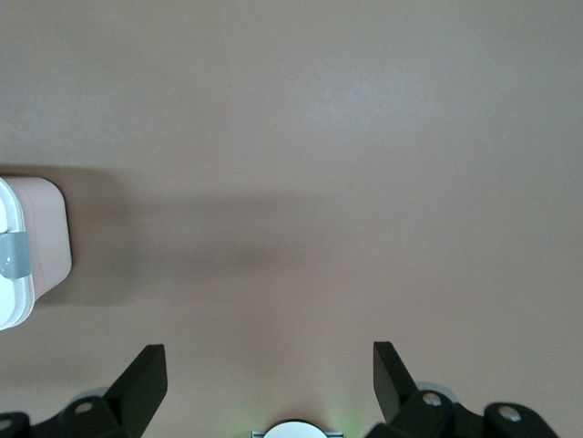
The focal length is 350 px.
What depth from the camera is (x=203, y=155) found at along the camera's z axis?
1.976 ft

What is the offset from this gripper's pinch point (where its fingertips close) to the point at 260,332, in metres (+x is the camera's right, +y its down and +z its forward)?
(-0.053, 0.154, 0.507)

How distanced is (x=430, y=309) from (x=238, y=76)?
1.745 ft

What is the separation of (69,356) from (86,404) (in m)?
0.74

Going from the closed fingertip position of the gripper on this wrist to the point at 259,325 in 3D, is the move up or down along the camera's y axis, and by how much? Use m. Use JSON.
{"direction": "down", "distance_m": 0.139}

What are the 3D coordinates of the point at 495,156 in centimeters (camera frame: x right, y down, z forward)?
(33.7, -10.7, 58.6)

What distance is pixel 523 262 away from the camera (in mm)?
623

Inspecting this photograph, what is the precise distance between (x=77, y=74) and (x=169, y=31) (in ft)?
0.56

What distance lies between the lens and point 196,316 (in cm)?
66.9

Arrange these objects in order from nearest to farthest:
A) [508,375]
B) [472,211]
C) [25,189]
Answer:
[25,189]
[472,211]
[508,375]

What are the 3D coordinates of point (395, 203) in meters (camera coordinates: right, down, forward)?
(0.176, -0.028, 0.609)

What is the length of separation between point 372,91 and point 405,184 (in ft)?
0.54

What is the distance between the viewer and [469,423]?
10.0cm

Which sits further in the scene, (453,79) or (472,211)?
(472,211)

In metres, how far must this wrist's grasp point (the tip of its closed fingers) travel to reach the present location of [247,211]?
0.47

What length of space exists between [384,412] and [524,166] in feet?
1.95

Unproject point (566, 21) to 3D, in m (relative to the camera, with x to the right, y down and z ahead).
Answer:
(0.418, -0.305, 0.539)

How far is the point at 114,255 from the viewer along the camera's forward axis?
25.51 inches

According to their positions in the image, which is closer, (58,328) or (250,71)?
(250,71)

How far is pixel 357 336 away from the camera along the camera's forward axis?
0.67m

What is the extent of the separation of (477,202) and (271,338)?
17.55 inches

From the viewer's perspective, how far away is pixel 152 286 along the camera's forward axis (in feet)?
2.16

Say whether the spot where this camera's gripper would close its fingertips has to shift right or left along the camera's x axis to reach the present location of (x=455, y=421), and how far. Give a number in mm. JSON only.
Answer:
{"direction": "right", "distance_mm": 56}

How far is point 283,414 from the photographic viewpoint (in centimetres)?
70.9

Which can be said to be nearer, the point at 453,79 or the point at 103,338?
the point at 453,79

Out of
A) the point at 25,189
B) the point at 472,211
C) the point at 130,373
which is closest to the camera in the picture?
the point at 130,373

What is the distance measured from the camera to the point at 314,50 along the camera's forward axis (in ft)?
1.84
